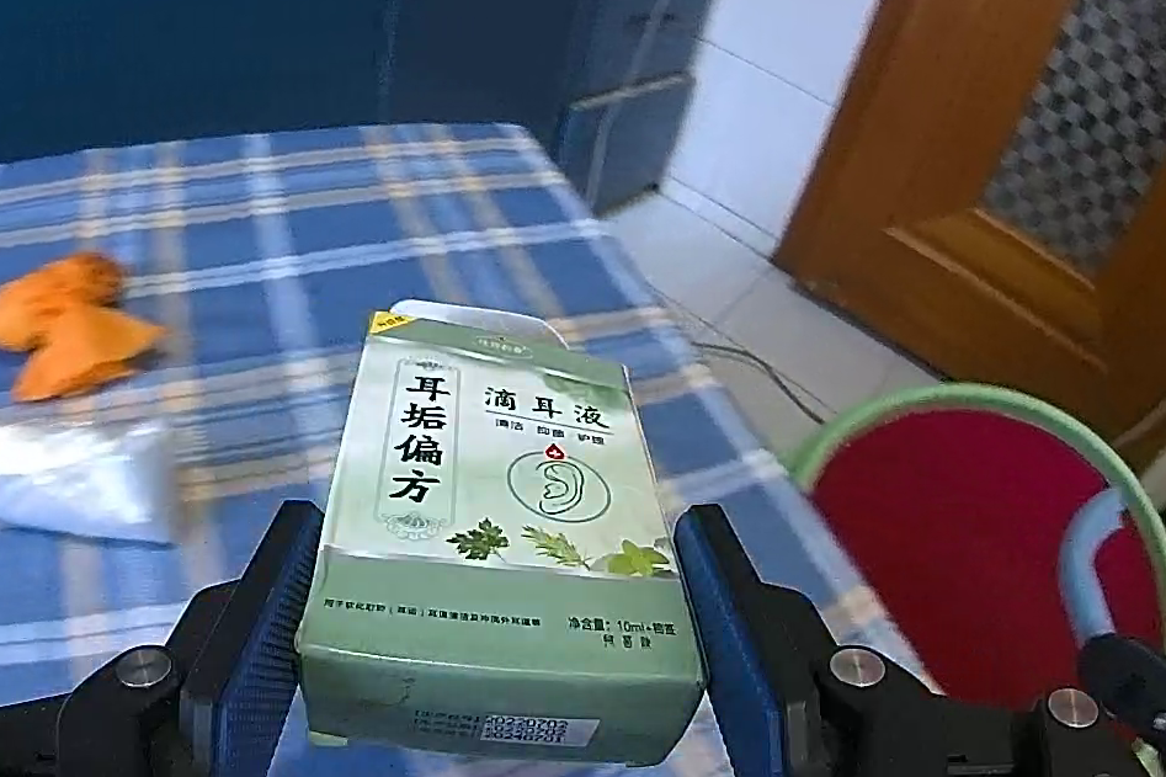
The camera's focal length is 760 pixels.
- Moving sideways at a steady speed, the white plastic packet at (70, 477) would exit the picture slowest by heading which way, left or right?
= right
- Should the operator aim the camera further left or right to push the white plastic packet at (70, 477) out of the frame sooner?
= right
